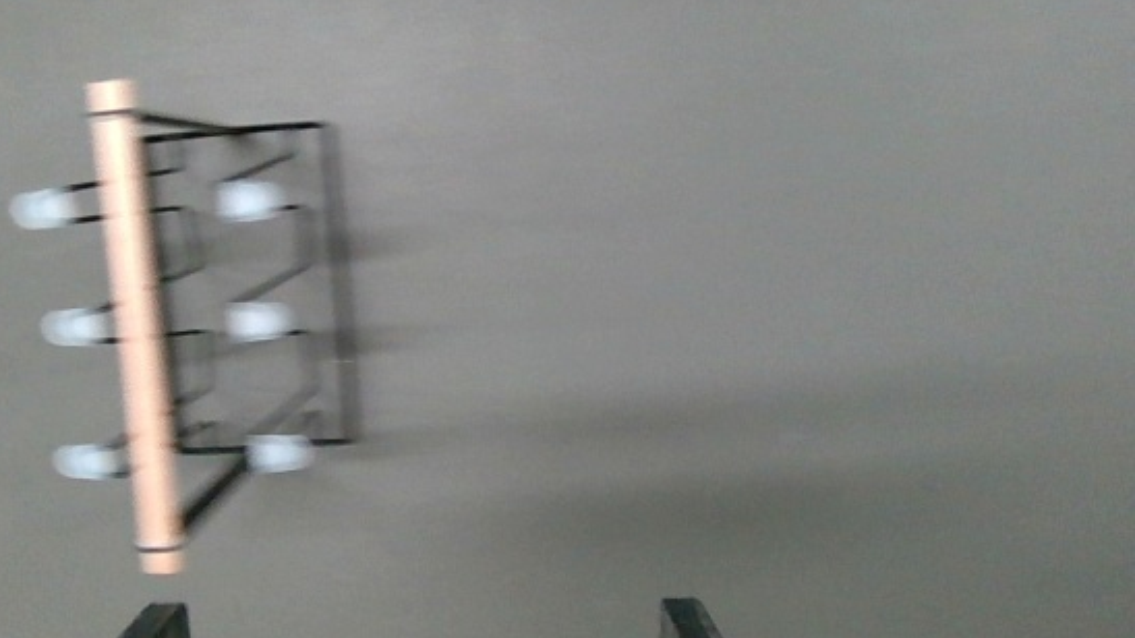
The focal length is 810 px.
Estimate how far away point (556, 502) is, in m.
0.586
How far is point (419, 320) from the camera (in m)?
0.567
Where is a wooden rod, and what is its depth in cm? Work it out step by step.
Pixel: (110, 102)
Opposite edges: (111, 82), (165, 572)
Size in pixels = sqrt((165 - 111)^2 + (572 - 82)^2) = 493 px
True size ≈ 24.7 cm
Distance = focal length * true size / size in pixels = 810 * 24.7 / 493 = 40.6 cm
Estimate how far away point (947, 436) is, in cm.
56.5
